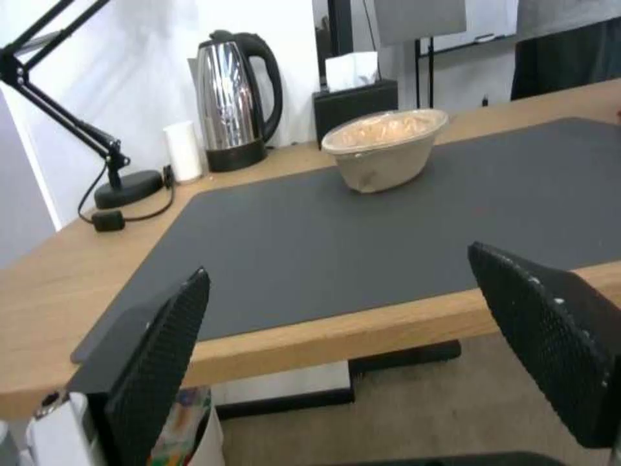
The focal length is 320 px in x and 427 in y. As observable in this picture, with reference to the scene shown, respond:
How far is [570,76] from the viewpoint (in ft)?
3.484

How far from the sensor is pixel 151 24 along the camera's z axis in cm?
77.6

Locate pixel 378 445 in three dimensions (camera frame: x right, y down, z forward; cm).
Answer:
(22.7, 55.5, 111.2)

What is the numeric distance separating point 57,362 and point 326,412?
1.104 meters

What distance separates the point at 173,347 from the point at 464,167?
52.1 centimetres

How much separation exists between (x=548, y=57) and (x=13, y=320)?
4.782 ft

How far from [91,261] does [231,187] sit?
262 millimetres

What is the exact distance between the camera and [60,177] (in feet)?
2.874

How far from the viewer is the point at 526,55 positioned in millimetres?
1147

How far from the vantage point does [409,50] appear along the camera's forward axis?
2.520 m

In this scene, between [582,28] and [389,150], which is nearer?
[389,150]

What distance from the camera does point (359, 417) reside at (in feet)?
3.967

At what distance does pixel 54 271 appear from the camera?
1.409 feet

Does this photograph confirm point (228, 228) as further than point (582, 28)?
No

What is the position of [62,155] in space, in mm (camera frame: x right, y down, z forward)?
(-696, -166, 858)

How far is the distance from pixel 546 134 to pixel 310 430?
1.019 m

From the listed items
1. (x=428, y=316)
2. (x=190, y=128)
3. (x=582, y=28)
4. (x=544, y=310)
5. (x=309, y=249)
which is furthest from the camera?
(x=582, y=28)

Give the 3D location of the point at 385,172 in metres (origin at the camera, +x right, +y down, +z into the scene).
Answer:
(0.102, -0.068, 0.456)

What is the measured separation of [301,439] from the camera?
116.9cm

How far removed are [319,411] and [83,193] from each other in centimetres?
98.7

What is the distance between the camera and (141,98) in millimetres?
823

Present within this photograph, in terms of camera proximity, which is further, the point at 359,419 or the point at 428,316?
the point at 359,419

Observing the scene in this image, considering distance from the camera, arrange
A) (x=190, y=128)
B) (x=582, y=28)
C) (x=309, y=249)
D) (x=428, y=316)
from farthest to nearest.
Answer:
1. (x=582, y=28)
2. (x=190, y=128)
3. (x=309, y=249)
4. (x=428, y=316)
